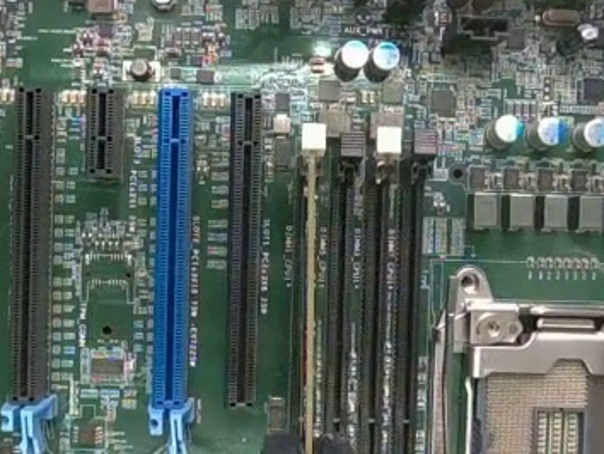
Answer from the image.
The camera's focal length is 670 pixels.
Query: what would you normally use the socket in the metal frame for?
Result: holding a computer's processor
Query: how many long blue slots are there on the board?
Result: there's one long blue slot.
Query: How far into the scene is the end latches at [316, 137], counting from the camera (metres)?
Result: about 0.181 meters
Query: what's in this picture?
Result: it's a close-up of a green computer motherboard with several long slots, small electronic parts and part of a metal-framed processor socket.
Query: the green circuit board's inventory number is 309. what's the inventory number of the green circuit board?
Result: the green circuit board's inventory number is 309.
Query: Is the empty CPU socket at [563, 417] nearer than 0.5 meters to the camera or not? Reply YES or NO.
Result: YES
